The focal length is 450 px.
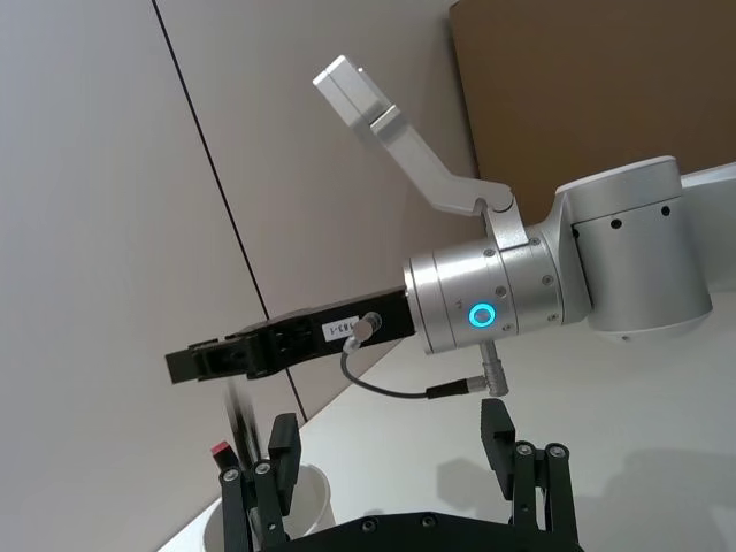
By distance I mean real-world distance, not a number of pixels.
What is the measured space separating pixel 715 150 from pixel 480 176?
0.398 m

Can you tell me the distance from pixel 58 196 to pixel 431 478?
0.429 metres

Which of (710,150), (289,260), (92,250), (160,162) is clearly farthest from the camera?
(710,150)

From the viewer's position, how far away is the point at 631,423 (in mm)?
463

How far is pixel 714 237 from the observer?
20.7 centimetres

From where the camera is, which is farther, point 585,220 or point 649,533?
point 649,533

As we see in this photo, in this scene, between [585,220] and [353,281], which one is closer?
[585,220]

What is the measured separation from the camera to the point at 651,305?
8.21 inches

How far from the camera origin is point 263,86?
55.6cm

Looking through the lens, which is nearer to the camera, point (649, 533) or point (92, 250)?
point (649, 533)

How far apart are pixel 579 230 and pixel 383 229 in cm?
51.2

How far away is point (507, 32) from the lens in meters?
0.781

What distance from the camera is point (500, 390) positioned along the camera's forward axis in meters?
0.256

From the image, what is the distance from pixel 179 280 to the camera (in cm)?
47.3

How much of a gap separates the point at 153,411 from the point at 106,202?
20.7 centimetres

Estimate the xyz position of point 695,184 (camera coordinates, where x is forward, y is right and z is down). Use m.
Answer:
(0.206, 0.150, -0.039)

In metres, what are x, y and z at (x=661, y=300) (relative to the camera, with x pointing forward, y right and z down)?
(0.207, 0.134, 0.015)

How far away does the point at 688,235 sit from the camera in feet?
0.677

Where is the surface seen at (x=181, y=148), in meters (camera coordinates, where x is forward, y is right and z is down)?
(0.476, -0.199, -0.127)

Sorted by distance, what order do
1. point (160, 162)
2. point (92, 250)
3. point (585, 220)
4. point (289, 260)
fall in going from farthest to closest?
point (289, 260)
point (160, 162)
point (92, 250)
point (585, 220)

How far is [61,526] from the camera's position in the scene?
386 mm

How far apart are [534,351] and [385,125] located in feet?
1.579

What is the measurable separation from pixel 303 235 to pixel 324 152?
12.5 cm
